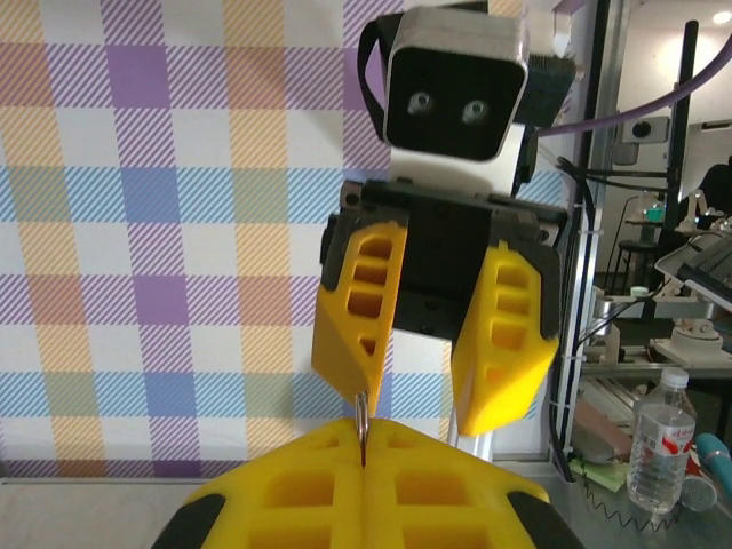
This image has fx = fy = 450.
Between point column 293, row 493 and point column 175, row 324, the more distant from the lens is point column 175, row 324.
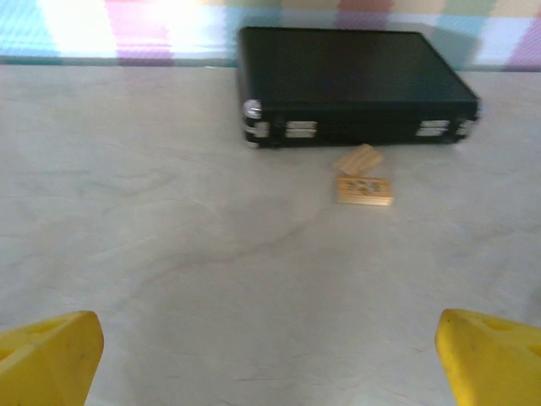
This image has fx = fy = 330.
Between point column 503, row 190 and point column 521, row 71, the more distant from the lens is point column 521, row 71.
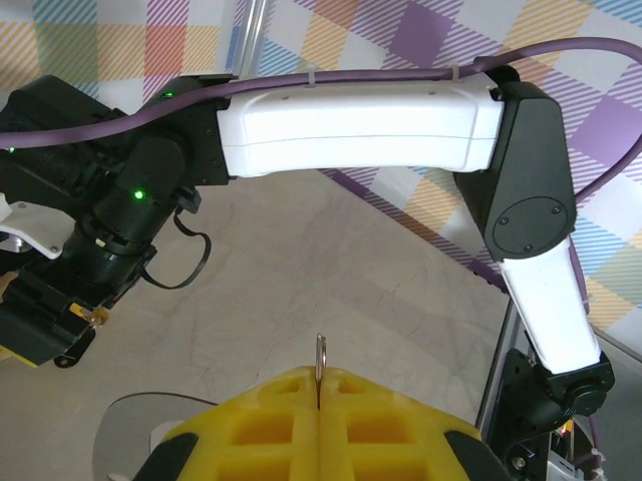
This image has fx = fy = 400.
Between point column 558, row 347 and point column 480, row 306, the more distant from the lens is point column 480, row 306.
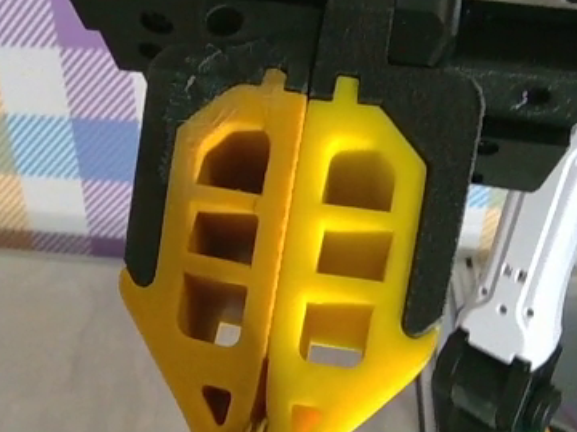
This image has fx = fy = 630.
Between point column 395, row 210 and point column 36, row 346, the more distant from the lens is point column 36, row 346.
